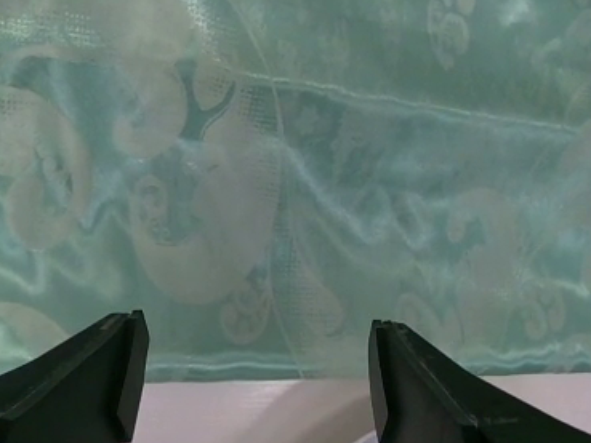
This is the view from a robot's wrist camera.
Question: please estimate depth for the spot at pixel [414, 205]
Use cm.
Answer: Looks like 33.5 cm.

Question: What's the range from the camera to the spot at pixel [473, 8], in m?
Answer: Looks like 0.324 m.

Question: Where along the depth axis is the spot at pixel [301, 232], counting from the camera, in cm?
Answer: I'd estimate 31.8 cm.

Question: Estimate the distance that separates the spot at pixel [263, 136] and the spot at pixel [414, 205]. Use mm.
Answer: Looks like 90 mm.

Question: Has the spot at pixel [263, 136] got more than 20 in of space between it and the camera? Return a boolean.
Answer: false

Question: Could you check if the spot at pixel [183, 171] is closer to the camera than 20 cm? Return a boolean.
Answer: false

